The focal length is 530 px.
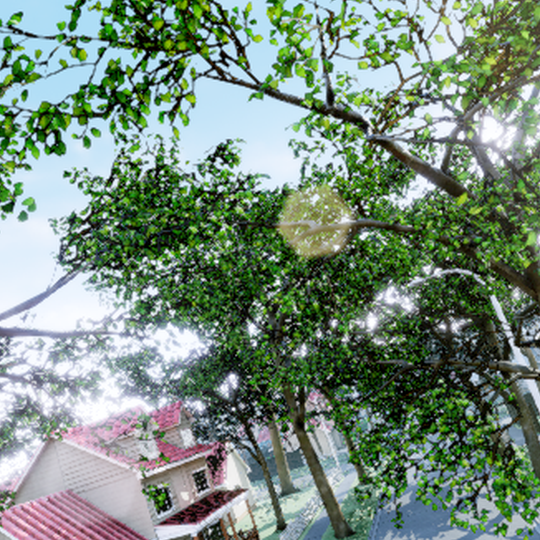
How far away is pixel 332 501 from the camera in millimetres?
27290

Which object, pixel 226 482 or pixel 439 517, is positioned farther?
pixel 226 482

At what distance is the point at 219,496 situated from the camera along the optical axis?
28.2 metres

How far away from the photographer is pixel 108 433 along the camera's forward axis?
24.4m

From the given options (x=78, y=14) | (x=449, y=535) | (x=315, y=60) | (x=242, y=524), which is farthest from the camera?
(x=242, y=524)

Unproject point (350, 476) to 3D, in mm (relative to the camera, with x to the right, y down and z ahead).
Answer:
(7270, 19407, 48238)

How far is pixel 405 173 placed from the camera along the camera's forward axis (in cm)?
2966

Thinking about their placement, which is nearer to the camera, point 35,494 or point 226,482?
point 35,494

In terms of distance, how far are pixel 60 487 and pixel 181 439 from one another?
7.06m

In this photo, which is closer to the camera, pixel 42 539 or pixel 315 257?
pixel 42 539

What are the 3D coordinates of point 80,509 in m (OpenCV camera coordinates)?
(-8.66, 10.92, 22.21)

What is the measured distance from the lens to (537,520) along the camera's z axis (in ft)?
68.4

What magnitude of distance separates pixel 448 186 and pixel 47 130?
7736 mm

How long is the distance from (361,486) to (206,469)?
1628 cm

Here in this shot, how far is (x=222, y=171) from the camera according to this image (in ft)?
36.5

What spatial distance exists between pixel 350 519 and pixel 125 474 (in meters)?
14.7

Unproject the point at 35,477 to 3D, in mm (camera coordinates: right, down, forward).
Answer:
(-11721, 10399, 24326)

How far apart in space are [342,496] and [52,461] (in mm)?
23106

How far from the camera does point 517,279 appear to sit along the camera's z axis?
40.3ft

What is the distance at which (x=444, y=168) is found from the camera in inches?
432

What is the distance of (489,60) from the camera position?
7005 mm

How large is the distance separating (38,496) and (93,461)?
363 centimetres

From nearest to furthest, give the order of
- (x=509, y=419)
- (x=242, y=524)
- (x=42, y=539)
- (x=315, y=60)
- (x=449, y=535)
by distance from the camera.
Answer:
1. (x=315, y=60)
2. (x=42, y=539)
3. (x=449, y=535)
4. (x=242, y=524)
5. (x=509, y=419)
